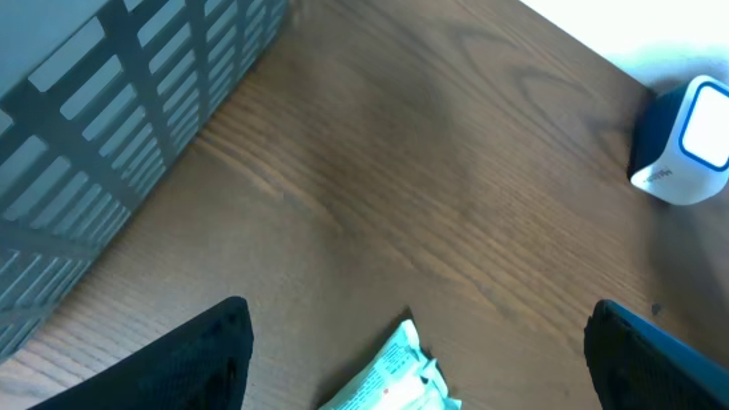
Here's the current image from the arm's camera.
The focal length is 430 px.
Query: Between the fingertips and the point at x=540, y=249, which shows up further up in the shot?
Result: The point at x=540, y=249
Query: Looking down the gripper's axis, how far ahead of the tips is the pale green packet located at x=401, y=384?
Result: 15.4 cm
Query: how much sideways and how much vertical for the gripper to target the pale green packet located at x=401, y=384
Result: Left 1.0 cm, then down 22.0 cm
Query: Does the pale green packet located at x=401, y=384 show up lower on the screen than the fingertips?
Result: Yes
